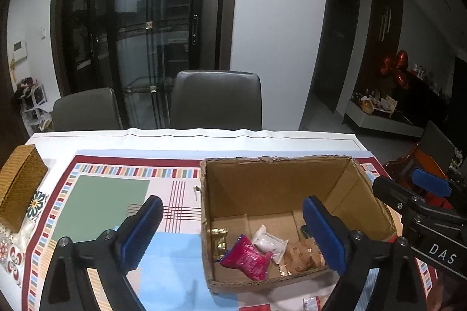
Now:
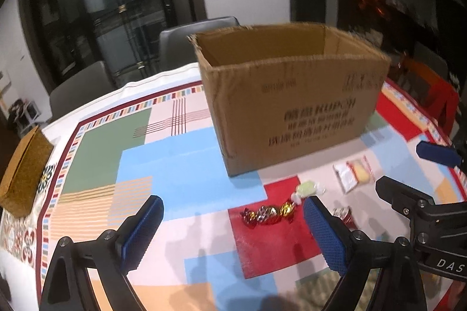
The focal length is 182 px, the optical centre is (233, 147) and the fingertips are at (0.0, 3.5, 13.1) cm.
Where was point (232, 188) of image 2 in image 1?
[211, 304]
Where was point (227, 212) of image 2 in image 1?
out of view
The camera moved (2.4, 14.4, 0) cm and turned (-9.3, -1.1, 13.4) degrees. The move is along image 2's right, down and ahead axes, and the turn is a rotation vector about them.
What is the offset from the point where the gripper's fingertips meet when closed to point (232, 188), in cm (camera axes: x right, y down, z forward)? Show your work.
Same point in image 1: (211, 304)
Lens distortion: too large to triangulate
Depth ~ 22.2 cm
Right of the camera ~ -0.1 cm
Down from the camera ~ 5.2 cm
From the fingertips = (right, down, depth) - fingertips = (-0.1, 5.2, 22.2) - (0.0, 3.5, 13.1) = (-0.1, 1.7, 9.1) cm
Between the fingers? no
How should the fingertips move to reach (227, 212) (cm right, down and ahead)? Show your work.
Same point in image 1: out of view, so can't triangulate
Depth ~ 20.1 cm
Right of the camera ~ -0.6 cm
Down from the camera ~ 7.6 cm
From the fingertips = (right, down, depth) - fingertips = (-0.6, 7.6, 20.1) - (0.0, 3.5, 13.1) = (-0.6, 4.1, 7.0) cm
Between the fingers? no
